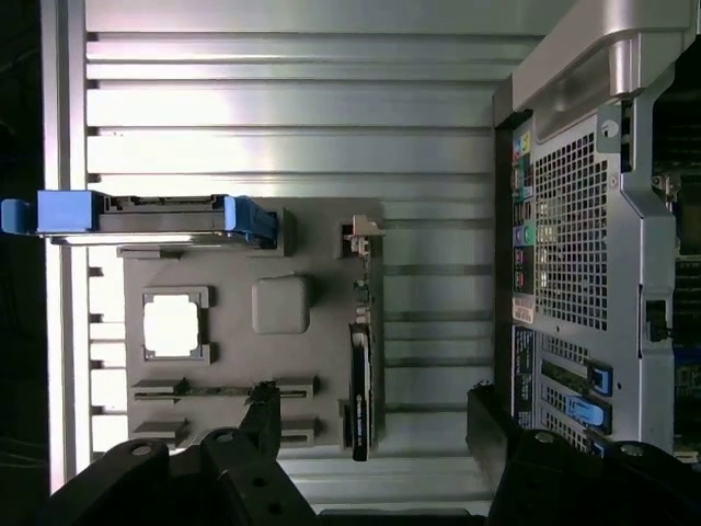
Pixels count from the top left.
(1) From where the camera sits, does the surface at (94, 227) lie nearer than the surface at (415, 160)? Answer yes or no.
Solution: Yes
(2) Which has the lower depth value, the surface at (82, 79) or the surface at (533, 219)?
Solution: The surface at (533, 219)
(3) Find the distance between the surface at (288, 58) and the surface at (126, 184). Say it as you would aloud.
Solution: Eighteen centimetres
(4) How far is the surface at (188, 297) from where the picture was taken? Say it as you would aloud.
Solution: Thirty-five centimetres
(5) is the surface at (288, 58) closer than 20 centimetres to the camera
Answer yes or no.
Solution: No
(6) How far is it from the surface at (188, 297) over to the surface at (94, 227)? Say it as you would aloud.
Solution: Fifteen centimetres
